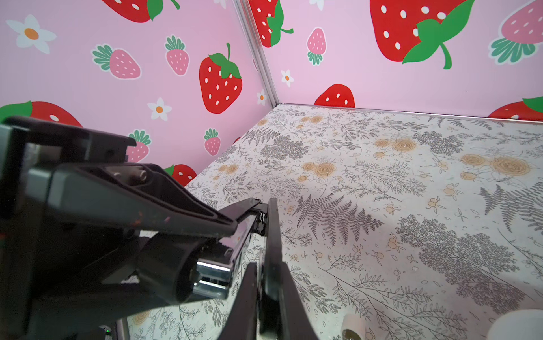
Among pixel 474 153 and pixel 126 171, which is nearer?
pixel 126 171

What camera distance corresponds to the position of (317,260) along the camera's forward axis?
31.0 cm

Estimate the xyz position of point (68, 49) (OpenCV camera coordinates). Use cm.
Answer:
(-44.9, -24.3, 42.5)

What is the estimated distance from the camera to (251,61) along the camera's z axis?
742mm

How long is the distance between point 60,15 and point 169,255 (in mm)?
614

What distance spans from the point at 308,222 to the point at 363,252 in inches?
4.02

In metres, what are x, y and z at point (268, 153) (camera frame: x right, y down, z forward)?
(0.002, -0.034, 0.573)

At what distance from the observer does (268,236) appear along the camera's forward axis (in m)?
0.101

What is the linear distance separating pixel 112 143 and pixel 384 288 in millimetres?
330

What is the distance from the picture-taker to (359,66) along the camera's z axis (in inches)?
20.68

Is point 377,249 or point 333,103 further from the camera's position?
point 333,103

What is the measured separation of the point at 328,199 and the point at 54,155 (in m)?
0.374

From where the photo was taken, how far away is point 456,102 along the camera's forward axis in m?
0.425

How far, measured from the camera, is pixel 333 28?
1.688 ft

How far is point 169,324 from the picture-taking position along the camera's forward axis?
0.323m

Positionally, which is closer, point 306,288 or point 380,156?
point 306,288

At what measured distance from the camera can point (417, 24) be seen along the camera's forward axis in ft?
1.298
